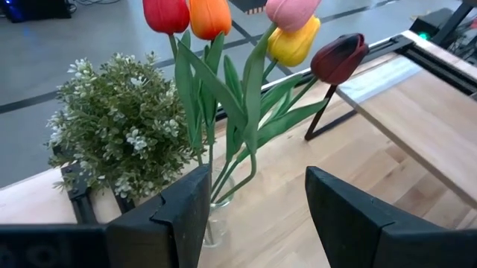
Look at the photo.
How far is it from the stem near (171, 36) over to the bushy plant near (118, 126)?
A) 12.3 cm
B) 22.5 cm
A

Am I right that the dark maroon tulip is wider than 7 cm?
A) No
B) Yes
A

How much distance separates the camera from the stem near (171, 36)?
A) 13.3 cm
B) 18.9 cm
B

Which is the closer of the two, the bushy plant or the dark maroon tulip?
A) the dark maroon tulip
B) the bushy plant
A

